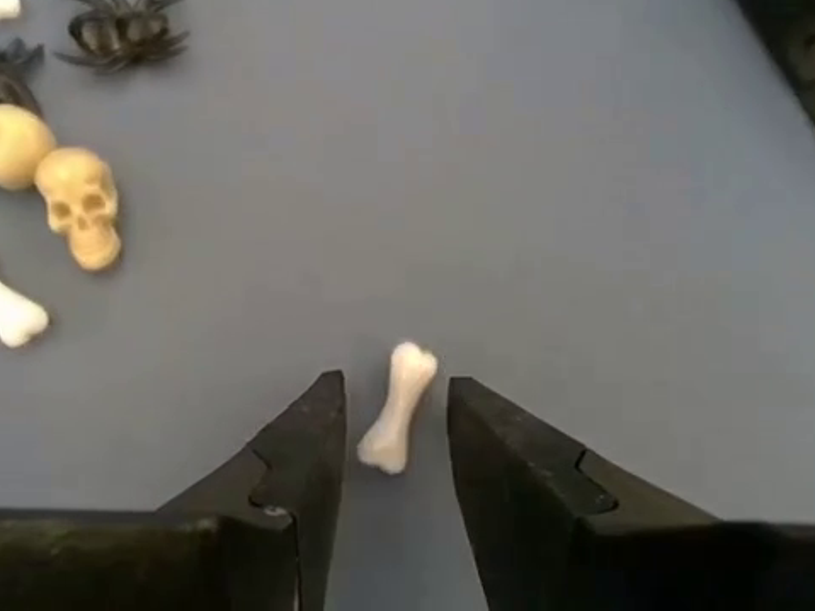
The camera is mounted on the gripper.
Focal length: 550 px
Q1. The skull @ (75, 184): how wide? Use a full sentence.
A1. Width-wise, the skull @ (75, 184) comes in at 14 mm.

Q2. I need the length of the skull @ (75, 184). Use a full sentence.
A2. Measured along its longest side, the skull @ (75, 184) is about 25 mm.

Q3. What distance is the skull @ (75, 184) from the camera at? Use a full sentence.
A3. Looking through the camera, the skull @ (75, 184) is about 107 mm away.

